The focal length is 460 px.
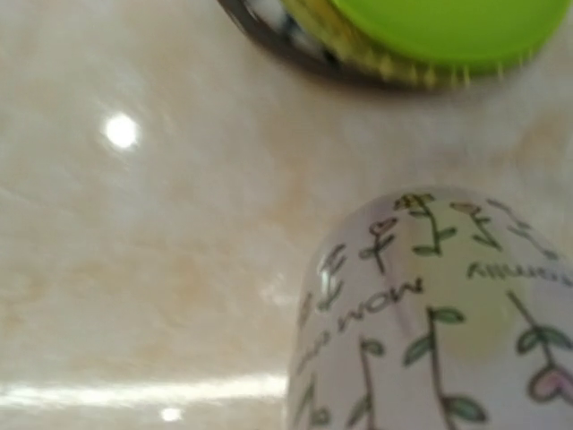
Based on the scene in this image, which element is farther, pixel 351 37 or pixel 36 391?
pixel 36 391

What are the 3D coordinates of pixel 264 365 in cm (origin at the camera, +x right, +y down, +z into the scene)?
(-1.0, 8.3, 24.5)

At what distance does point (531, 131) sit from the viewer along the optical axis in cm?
25.3

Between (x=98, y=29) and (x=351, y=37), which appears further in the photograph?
(x=98, y=29)

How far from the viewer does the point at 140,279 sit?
0.778 ft

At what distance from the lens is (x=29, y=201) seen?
0.756ft

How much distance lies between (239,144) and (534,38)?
0.160 meters

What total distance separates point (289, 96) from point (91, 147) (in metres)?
0.110

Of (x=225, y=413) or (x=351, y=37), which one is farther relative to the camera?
(x=225, y=413)

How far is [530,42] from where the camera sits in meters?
0.199

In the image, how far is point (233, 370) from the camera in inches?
9.59

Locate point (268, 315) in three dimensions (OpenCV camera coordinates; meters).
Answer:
(-0.008, 0.054, 0.244)

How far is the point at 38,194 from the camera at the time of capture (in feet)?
0.757

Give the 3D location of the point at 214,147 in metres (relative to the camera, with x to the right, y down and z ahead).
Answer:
(-0.036, -0.036, 0.238)

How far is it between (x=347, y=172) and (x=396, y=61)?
0.220 feet

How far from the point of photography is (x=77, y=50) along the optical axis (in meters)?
0.230

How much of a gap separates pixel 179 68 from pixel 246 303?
5.15 inches

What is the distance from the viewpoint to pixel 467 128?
249 mm

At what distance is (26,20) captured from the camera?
227 millimetres

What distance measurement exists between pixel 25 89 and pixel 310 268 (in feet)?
0.609
